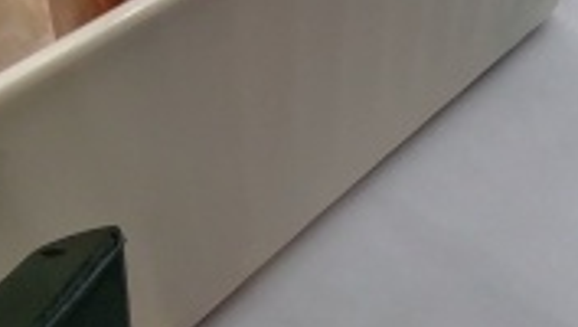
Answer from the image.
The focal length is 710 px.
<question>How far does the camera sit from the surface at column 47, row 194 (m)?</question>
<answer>~0.099 meters</answer>
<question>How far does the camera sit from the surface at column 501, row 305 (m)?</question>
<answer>~0.167 meters</answer>
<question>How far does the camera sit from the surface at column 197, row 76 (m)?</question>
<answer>~0.111 meters</answer>
